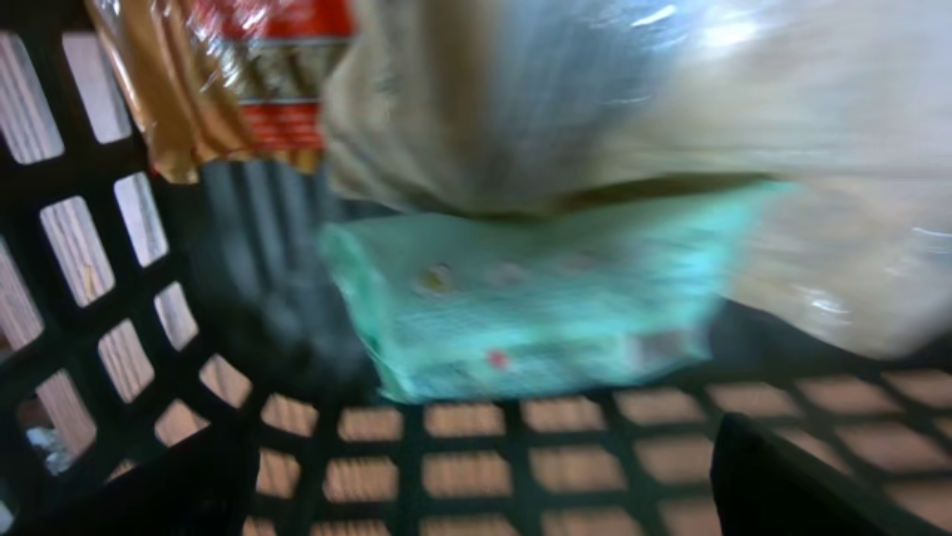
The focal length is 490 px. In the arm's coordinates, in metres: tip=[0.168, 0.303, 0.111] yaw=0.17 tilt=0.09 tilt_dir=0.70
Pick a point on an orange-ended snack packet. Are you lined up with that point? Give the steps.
Orange-ended snack packet: pixel (223, 61)
Spot straight below the gripper: (462, 309)
Gap right in the picture ≈ -0.063 m
Gap up in the picture ≈ 0.068 m
Picture right, in the arm's axes = (cos(yaw), sin(yaw)) = (cos(0.17), sin(0.17)) = (0.986, 0.169)
Picture up, in the arm's axes = (-sin(yaw), cos(yaw)) = (-0.169, 0.986)
Move = gap right × picture right + gap up × picture up = -0.063 × (0.986, 0.169) + 0.068 × (-0.169, 0.986) = (-0.074, 0.056) m
Goal = tip + move = (0.168, 0.303) + (-0.074, 0.056) = (0.094, 0.359) m
Length of the move = √((-0.074)² + 0.056²) = 0.093 m
Lined up (within 0.02 m)? 0.093 ≥ 0.02, so no
